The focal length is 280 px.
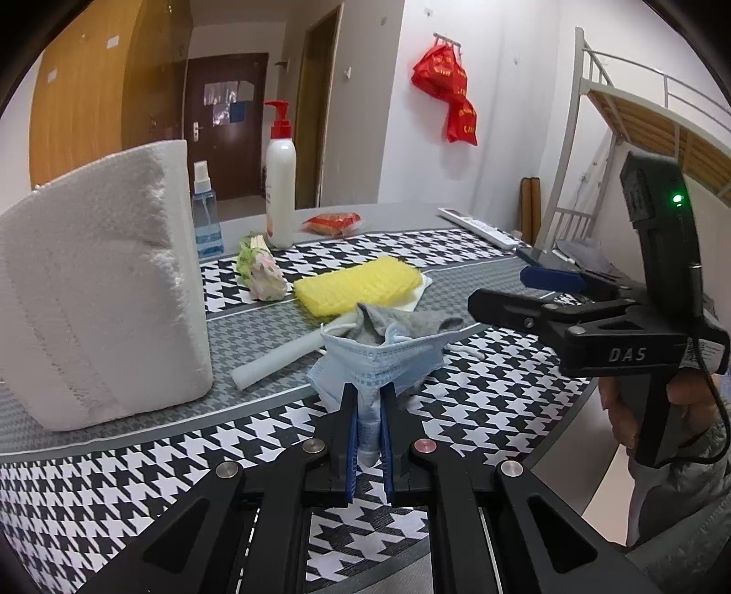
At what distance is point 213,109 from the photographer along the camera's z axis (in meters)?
2.351

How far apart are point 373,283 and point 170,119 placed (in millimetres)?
3476

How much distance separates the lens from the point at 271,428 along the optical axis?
0.159m

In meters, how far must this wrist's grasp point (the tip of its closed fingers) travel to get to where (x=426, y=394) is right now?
0.080

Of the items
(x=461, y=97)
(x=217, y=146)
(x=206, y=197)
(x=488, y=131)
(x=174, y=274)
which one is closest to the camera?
(x=174, y=274)

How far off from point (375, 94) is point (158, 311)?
5.173 ft

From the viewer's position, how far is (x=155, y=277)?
0.107 meters

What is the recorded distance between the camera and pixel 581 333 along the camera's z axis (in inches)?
3.25

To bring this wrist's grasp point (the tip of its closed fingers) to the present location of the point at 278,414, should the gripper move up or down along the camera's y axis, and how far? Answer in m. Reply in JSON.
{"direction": "down", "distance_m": 0.029}

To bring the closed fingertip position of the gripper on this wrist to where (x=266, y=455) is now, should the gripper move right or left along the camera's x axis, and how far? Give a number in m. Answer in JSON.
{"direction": "left", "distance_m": 0.059}

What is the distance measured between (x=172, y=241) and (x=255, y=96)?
3.857 m

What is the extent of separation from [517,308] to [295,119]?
2.885 m

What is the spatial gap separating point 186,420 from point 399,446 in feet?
0.494

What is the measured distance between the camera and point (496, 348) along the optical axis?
0.796ft

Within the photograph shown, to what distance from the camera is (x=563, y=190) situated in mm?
1729

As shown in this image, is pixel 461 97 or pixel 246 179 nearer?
pixel 461 97

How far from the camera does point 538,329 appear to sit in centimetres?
11.4

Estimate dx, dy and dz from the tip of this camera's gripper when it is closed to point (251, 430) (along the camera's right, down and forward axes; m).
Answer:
(-0.073, 0.036, 0.025)

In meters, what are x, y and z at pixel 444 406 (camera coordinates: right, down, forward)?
(0.055, 0.064, 0.187)

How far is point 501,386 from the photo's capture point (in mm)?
206

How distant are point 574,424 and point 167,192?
316mm

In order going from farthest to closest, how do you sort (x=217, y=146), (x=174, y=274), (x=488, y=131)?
1. (x=217, y=146)
2. (x=488, y=131)
3. (x=174, y=274)

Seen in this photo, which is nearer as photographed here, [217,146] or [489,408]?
[489,408]

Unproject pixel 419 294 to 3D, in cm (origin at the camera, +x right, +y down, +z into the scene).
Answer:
(5.4, -2.3, 28.8)

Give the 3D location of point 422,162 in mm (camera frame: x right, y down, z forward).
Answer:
(305, -858, 1374)

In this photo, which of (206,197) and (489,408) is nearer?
(489,408)

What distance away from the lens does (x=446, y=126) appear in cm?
127.9
